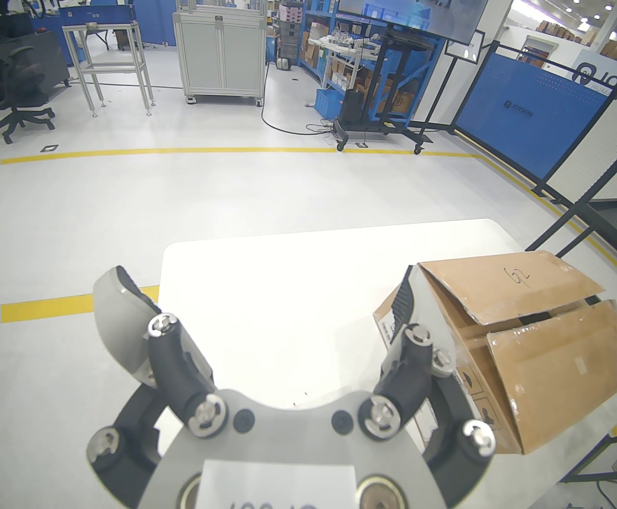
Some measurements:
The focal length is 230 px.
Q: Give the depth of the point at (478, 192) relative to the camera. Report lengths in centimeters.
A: 221.3 cm, roughly.
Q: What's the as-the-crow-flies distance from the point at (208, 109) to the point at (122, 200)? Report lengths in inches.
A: Roughly 72.5 in.
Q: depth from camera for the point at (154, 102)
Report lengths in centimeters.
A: 258.0 cm, roughly.
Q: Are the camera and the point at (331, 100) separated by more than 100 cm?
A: Yes
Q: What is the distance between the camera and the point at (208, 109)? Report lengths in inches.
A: It's about 105.2 in away.
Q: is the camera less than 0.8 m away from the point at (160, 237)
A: No
